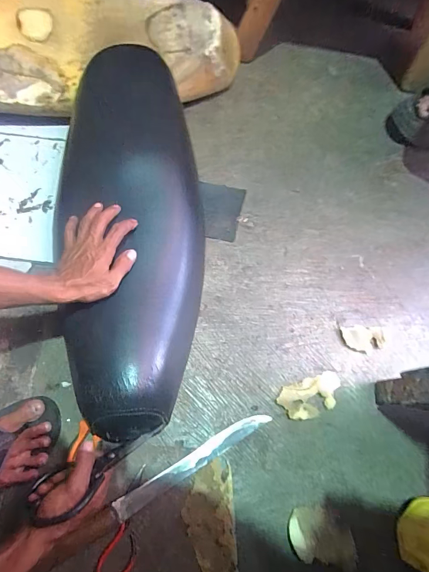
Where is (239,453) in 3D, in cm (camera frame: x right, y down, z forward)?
(3.4, 27.9, 54.2)

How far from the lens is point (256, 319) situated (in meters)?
0.639

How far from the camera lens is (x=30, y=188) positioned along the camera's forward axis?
647 mm

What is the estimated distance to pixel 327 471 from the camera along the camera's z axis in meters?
0.554

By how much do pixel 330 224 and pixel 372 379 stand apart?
0.307 meters

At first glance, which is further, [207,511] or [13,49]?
[13,49]

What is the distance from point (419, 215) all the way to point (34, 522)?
2.784 ft

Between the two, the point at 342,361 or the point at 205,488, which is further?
the point at 342,361

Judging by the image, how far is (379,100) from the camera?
87.5 cm

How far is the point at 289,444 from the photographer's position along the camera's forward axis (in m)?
0.562

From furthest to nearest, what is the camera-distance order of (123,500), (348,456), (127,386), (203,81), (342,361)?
(203,81)
(342,361)
(348,456)
(123,500)
(127,386)

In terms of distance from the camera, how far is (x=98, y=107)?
625 millimetres

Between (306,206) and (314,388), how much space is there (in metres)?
0.365

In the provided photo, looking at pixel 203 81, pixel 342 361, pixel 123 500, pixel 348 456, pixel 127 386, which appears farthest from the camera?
pixel 203 81

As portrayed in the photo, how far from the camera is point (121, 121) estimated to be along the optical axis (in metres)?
0.618

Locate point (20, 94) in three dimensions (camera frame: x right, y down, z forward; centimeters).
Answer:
(-39.5, -37.9, 64.4)

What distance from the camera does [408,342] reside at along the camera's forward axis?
2.184ft

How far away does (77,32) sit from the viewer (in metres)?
0.682

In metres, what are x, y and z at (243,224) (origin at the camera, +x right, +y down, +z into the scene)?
(0.045, -0.115, 0.706)

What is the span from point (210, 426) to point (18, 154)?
676 millimetres

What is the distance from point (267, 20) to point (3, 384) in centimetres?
90.9

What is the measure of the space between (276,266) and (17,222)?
0.520 m

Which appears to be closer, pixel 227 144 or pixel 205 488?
pixel 205 488
